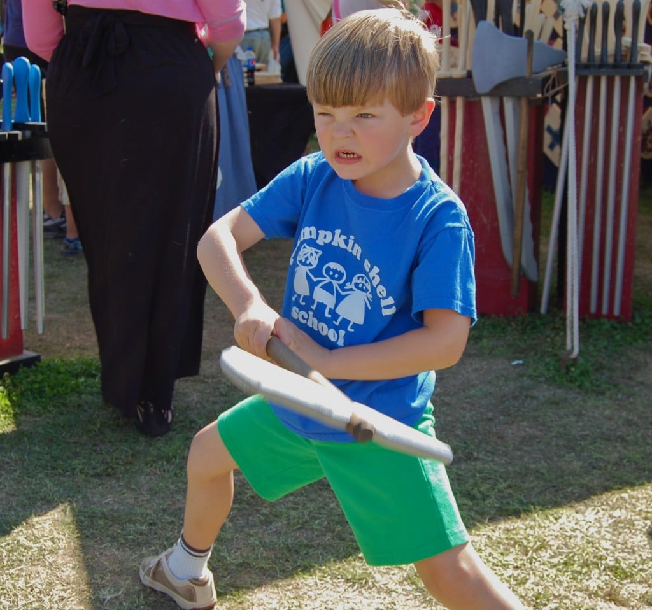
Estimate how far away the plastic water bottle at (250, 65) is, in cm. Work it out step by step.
Edges: (249, 49), (249, 85)
True span ~ 26.7 cm
Span in the image = 85 - 49 = 36 px
Focal length ~ 900 px
Distance from the camera = focal length * true span / span in the image = 900 * 26.7 / 36 = 667.5 cm
